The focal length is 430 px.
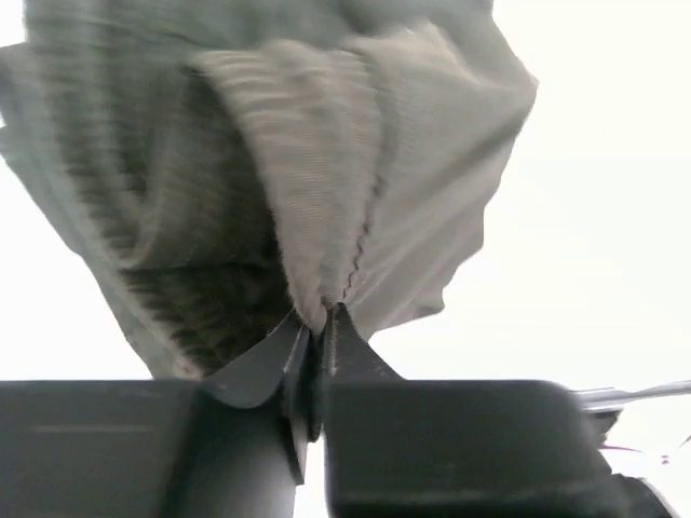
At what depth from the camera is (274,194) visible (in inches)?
4.52

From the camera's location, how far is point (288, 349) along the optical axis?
9.7 centimetres

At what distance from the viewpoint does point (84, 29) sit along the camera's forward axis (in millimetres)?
153

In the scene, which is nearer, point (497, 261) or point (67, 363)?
point (67, 363)

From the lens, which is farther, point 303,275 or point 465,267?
point 465,267

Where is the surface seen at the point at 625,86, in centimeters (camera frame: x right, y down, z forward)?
(19.9, -12.2, 29.0)

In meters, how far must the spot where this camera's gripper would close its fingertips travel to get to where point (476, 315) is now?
0.276

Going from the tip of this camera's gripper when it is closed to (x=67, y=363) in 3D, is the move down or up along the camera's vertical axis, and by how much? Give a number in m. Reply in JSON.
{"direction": "down", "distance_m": 0.056}

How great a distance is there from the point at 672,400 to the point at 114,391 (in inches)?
30.68

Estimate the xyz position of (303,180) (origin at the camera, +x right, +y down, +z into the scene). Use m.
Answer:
(-0.009, -0.023, 0.119)

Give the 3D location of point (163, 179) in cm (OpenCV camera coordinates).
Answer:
(-6.5, -3.1, 15.7)

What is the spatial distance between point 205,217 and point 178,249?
0.016 metres

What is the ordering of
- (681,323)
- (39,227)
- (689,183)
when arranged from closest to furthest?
(39,227) < (689,183) < (681,323)

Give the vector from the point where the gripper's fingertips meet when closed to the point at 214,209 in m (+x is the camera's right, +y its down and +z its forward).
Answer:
(-0.043, -0.038, 0.017)

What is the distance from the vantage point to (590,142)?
30.9 centimetres

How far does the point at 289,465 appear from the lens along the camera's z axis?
6.9 cm

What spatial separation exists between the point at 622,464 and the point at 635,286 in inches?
17.28

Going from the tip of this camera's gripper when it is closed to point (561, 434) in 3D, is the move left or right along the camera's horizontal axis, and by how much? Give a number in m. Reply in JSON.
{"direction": "right", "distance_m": 0.022}

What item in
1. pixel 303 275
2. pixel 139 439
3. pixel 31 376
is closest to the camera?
pixel 139 439

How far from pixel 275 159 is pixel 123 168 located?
0.268 feet

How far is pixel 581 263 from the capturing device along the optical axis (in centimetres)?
38.5

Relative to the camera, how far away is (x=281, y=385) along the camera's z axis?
0.075m

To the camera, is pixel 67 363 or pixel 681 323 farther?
pixel 681 323

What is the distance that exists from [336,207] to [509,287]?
0.299m

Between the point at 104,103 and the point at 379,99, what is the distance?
10.4cm

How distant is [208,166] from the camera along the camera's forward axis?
162 millimetres

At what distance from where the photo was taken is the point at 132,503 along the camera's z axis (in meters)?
0.029
